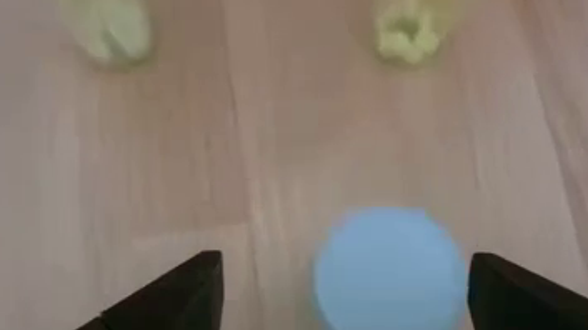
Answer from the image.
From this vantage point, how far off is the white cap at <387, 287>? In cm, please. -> roughly 9 cm
